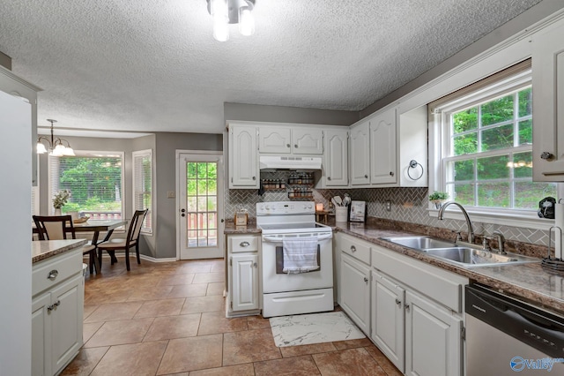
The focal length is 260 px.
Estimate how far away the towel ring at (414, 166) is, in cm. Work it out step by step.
Edges: (414, 159), (414, 180)
Actual span ≈ 19.5 cm
Span in pixels = 180 - 159 = 21 px
Depth = focal length × actual span / span in pixels = 260 × 19.5 / 21 = 241.4 cm
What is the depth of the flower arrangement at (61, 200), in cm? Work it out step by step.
Edges: (69, 191), (53, 208)
Actual span ≈ 37.0 cm
Span in pixels = √((69 - 53)² + (208 - 191)²) = 23 px
Depth = focal length × actual span / span in pixels = 260 × 37.0 / 23 = 418.3 cm
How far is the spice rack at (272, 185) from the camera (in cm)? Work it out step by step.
Edges: (261, 184), (285, 184)
Actual span ≈ 31.6 cm
Span in pixels = 285 - 261 = 24 px
Depth = focal length × actual span / span in pixels = 260 × 31.6 / 24 = 342.3 cm
